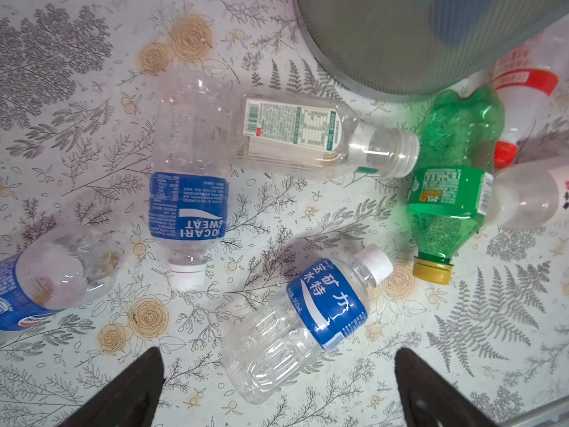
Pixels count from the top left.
- Estimate the camera's range to pixel <351, 84>. (in cm) Just the number.
= 24.2
- What's the distance from my viewpoint to pixel <365, 379>, in cm? Just the number.
= 24.9
- Under 13 cm from the camera, pixel <158, 62>?
= no
- Give me the range from the camera to pixel <328, 116>. (in cm) Just the number.
= 19.1
